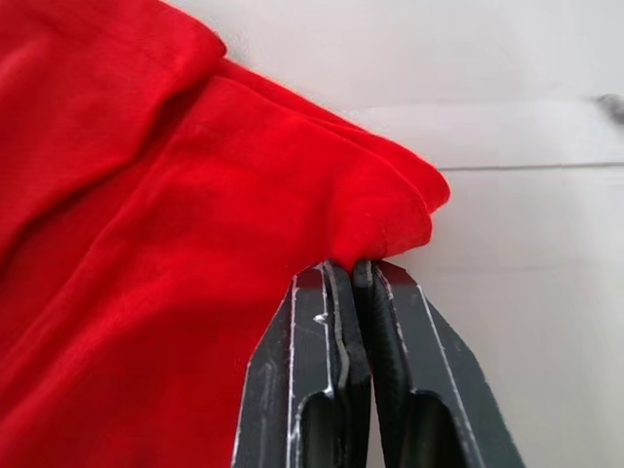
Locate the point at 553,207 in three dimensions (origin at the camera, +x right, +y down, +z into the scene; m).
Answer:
(0.075, -0.008, 0.118)

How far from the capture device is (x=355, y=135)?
0.12m

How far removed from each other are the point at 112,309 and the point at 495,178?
0.12 meters

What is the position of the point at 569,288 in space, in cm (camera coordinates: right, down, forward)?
(7.4, 1.6, 10.7)

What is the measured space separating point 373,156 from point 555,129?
7.0cm

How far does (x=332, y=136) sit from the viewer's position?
11.4 cm

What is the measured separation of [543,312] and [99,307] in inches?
4.64

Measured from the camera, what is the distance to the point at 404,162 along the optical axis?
11.3 cm

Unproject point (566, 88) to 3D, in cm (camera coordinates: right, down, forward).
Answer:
(9.3, -5.2, 13.7)

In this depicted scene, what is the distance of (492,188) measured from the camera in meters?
0.12

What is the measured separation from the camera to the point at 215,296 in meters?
0.10

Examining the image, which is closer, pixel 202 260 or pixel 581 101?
pixel 202 260

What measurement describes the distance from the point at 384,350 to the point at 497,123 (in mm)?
100

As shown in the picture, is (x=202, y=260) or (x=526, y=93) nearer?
(x=202, y=260)

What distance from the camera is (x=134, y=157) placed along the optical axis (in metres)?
0.11

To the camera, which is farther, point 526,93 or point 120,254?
point 526,93

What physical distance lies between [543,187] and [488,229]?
2.7 cm

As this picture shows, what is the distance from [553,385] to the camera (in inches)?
3.82

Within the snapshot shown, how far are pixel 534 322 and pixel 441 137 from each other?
2.41 inches

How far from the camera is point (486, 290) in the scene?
0.10 metres

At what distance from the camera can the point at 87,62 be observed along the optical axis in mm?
126
